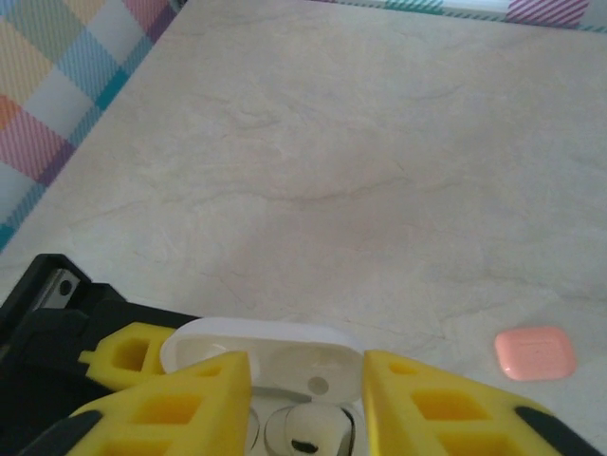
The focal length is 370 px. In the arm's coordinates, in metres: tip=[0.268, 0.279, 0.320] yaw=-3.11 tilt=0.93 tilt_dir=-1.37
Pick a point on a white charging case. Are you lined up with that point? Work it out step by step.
White charging case: at (302, 363)
Going straight down, the gripper lands at: (314, 374)
Offset right in the image ≈ -0.004 m
Offset up in the image ≈ 0.003 m
Image right, in the arm's axes = (cos(yaw), sin(yaw)) = (cos(-3.11), sin(-3.11)) = (-1.000, -0.032)
Image up, in the arm's axes = (-sin(yaw), cos(yaw)) = (0.032, -1.000)
Move = offset right × image right + offset up × image up = -0.004 × (-1.000, -0.032) + 0.003 × (0.032, -1.000) = (0.004, -0.003) m
New position = tip + move = (0.268, 0.279) + (0.004, -0.003) = (0.272, 0.276) m
Distance to move = √(0.004² + (-0.003)²) = 0.005 m
Lined up (within 0.02 m)? 0.005 < 0.02, so yes
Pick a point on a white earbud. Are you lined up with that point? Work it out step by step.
White earbud: at (313, 427)
Going straight down, the gripper lands at: (314, 374)
Offset right in the image ≈ -0.001 m
Offset up in the image ≈ -0.014 m
Image right, in the arm's axes = (cos(yaw), sin(yaw)) = (cos(-3.11), sin(-3.11)) = (-1.000, -0.032)
Image up, in the arm's axes = (-sin(yaw), cos(yaw)) = (0.032, -1.000)
Move = offset right × image right + offset up × image up = -0.001 × (-1.000, -0.032) + (-0.014) × (0.032, -1.000) = (0.001, 0.014) m
New position = tip + move = (0.268, 0.279) + (0.001, 0.014) = (0.269, 0.293) m
Distance to move = √(0.001² + 0.014²) = 0.014 m
Lined up (within 0.02 m)? 0.014 < 0.02, so yes
